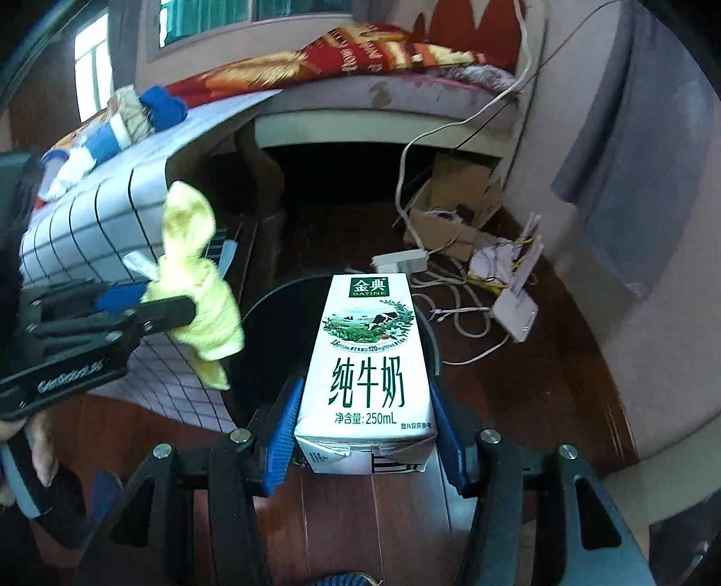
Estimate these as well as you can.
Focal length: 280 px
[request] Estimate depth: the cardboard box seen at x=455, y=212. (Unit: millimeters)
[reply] about 847 millimeters
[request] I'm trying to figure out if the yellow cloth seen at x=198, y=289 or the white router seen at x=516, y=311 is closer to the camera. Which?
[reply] the yellow cloth
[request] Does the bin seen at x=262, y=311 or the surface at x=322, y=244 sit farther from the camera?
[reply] the surface at x=322, y=244
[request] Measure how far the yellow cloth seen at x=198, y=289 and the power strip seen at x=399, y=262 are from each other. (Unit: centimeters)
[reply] about 55.0 centimeters
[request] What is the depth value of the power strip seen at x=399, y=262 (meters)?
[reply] about 0.656 meters
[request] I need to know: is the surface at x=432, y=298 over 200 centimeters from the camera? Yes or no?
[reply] no
